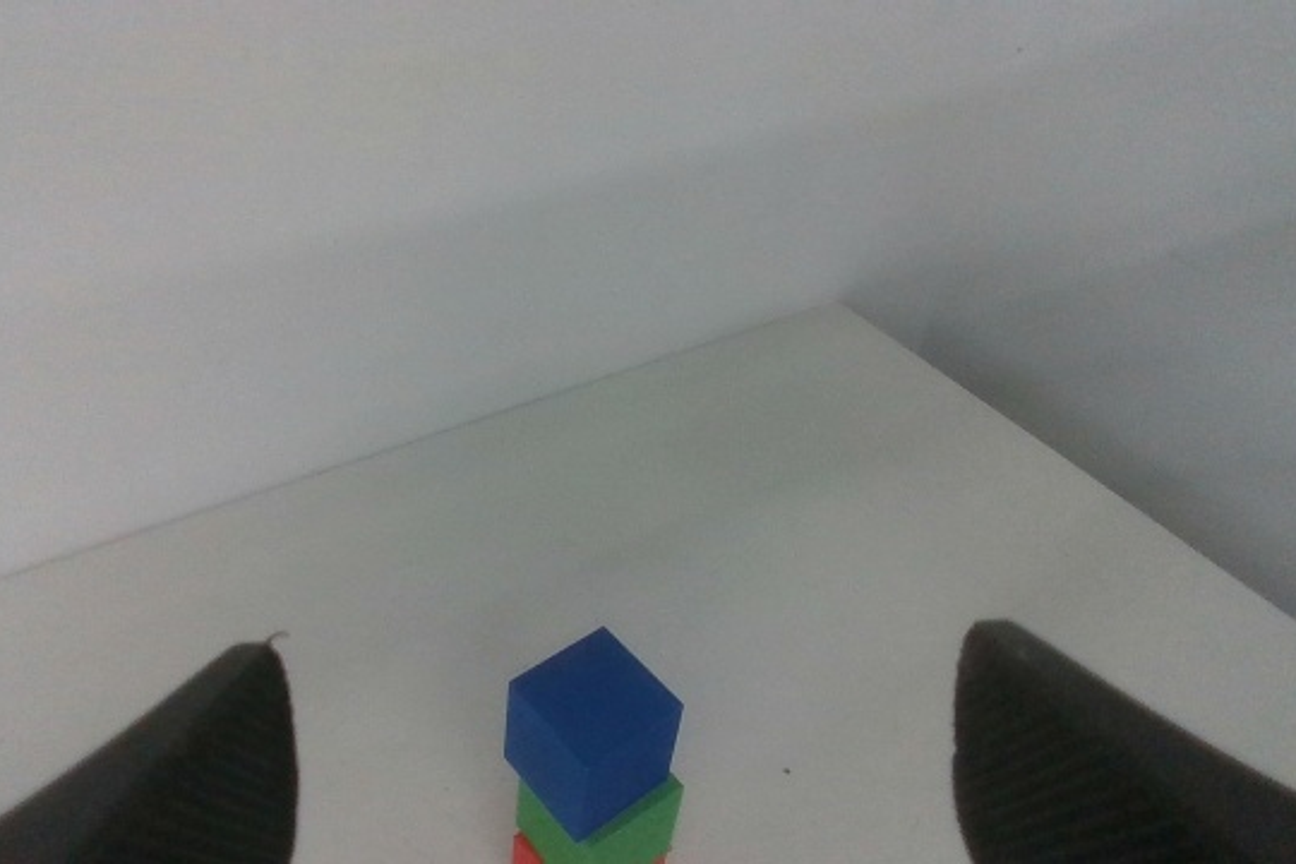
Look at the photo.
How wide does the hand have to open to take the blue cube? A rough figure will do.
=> 7 centimetres
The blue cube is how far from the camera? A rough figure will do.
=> 44 centimetres
